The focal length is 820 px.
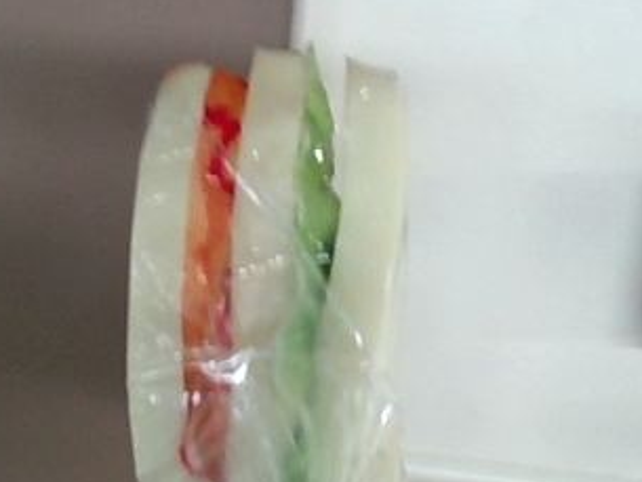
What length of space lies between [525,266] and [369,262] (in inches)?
8.33

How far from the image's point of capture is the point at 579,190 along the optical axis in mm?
340

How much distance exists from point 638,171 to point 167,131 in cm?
24.1

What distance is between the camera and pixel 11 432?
41.2 centimetres

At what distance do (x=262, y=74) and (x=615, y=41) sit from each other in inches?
8.11

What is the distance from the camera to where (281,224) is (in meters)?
0.151

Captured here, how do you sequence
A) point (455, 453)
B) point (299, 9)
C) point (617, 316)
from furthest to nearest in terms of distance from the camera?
point (455, 453)
point (617, 316)
point (299, 9)

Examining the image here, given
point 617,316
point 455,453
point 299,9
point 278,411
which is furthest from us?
point 455,453

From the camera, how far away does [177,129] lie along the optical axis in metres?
0.156

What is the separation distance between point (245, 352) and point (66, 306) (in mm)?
263

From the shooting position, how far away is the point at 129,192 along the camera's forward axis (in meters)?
0.367

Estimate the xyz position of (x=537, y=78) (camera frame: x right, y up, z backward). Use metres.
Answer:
(0.089, 0.066, -0.328)

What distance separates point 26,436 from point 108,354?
0.064m

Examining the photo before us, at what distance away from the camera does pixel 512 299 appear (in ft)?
1.176

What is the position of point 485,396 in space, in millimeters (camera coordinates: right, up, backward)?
(77, -72, -375)

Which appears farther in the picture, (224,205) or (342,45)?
(342,45)

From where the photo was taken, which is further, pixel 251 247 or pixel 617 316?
pixel 617 316

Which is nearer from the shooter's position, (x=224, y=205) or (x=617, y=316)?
(x=224, y=205)

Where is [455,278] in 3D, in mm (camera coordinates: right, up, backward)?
(60, -17, -359)

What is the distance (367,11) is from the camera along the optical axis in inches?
12.93

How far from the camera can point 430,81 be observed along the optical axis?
334 millimetres

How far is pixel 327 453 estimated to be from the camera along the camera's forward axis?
14.8cm

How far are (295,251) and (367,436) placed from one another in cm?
3.7
